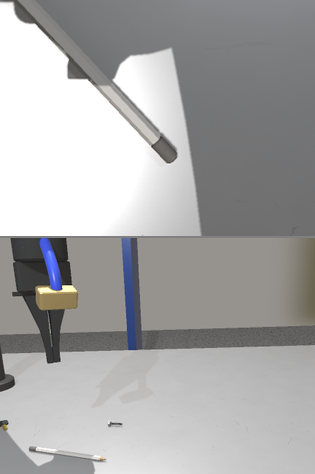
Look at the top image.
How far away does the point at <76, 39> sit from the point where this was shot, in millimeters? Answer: 224 mm.
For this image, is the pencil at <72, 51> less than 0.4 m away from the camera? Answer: Yep.
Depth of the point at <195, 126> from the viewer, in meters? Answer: 0.244 m.
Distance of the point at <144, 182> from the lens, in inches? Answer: 9.7 in.
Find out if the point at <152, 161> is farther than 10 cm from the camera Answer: Yep.
